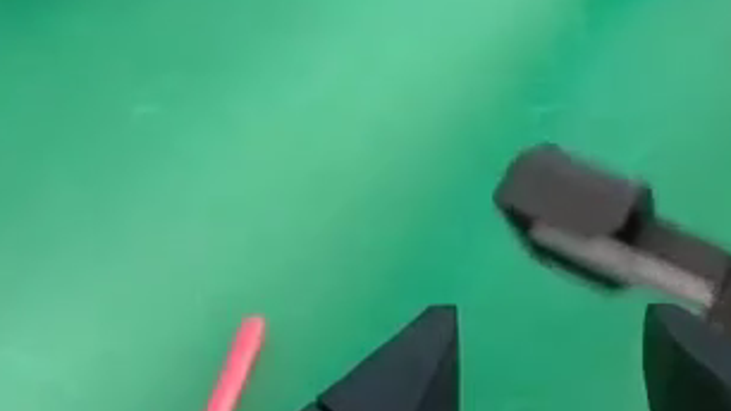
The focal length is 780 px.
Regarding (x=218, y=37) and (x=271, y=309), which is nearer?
(x=271, y=309)

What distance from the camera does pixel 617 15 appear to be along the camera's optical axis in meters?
0.53

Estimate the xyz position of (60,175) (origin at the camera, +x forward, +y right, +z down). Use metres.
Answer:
(0.356, -0.129, -0.013)

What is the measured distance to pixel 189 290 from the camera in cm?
35.2

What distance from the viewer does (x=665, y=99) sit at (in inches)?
20.08

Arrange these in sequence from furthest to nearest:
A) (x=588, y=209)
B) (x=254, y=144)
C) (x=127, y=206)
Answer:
(x=254, y=144), (x=127, y=206), (x=588, y=209)

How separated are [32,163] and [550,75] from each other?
0.969ft

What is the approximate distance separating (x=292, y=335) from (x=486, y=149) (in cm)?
15.9

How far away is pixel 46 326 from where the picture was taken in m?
0.33

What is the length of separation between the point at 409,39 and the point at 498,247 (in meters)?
0.13

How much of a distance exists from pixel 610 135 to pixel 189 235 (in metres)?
0.27

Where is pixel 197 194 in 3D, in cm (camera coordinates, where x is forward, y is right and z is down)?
(37.2, -7.5, -0.5)

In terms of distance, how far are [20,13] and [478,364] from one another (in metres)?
0.27

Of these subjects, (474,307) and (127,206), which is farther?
(474,307)

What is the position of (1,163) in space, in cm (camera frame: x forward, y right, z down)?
(35.1, -15.0, -1.8)

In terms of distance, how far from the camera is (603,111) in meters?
0.48

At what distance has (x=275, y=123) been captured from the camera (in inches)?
15.82

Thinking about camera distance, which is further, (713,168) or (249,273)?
(713,168)

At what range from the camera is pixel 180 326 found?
344 mm

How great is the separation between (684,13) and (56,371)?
479 mm

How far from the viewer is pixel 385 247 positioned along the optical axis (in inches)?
15.48

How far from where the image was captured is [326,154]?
1.325ft

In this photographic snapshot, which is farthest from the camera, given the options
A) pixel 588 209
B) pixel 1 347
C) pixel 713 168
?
pixel 713 168
